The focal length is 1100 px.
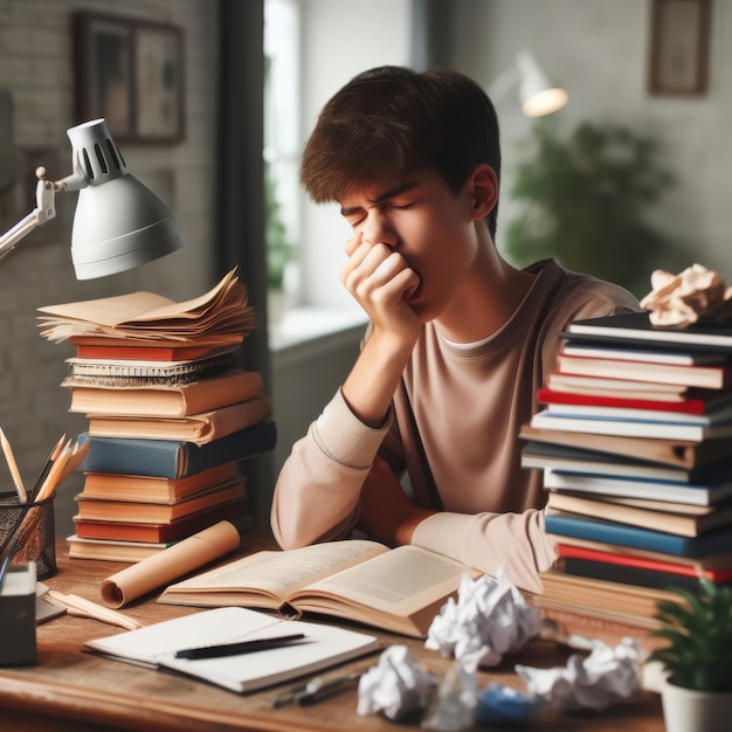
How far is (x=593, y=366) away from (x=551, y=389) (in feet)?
0.16

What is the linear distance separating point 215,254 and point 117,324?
7.52 ft

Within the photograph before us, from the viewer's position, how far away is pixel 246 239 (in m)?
3.80

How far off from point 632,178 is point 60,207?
254 centimetres

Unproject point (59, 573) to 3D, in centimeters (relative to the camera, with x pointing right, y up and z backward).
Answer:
(-41, -28, -148)

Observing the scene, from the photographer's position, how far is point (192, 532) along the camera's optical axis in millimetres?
1589

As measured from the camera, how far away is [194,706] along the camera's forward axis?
39.5 inches

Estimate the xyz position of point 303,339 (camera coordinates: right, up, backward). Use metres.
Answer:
(-0.24, 0.10, -4.26)

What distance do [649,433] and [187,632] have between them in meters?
0.53

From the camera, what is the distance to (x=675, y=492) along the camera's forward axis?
41.6 inches

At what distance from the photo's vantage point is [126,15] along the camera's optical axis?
329cm

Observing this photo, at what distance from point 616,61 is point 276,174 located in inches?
60.2

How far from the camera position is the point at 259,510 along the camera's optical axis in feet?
11.9

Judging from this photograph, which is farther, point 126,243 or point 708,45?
point 708,45

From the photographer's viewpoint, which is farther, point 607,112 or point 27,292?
point 607,112

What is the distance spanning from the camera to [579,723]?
0.97 metres

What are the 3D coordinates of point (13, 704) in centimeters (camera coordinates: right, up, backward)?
(-35, -33, -108)

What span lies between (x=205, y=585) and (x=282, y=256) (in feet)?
10.3

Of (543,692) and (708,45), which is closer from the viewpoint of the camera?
(543,692)

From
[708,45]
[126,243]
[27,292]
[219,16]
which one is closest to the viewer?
[126,243]

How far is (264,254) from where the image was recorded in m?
3.79

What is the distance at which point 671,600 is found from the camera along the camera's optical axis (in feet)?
3.50

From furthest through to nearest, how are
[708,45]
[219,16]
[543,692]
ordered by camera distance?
[708,45]
[219,16]
[543,692]
